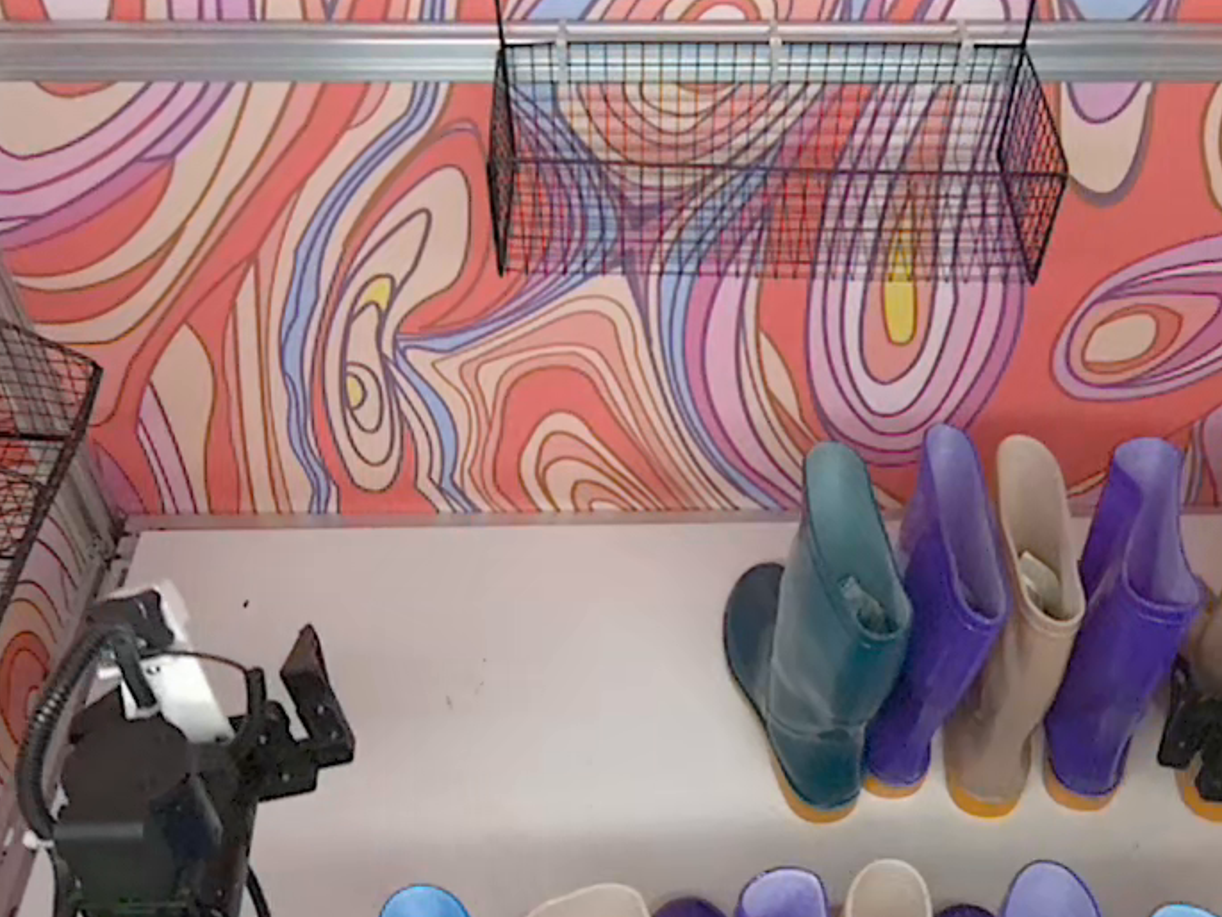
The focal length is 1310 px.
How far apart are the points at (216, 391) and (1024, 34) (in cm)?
71.9
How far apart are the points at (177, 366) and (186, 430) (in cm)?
7.7
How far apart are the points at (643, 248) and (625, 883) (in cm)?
58.3
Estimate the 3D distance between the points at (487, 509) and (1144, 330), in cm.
61.1
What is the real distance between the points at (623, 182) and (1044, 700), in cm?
51.1
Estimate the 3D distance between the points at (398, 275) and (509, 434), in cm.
18.2
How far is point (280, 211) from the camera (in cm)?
102.9
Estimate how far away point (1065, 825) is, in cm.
101.9
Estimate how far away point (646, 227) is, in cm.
104.1
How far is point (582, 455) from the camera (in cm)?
121.9
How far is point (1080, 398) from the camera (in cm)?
117.9
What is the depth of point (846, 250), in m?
1.072
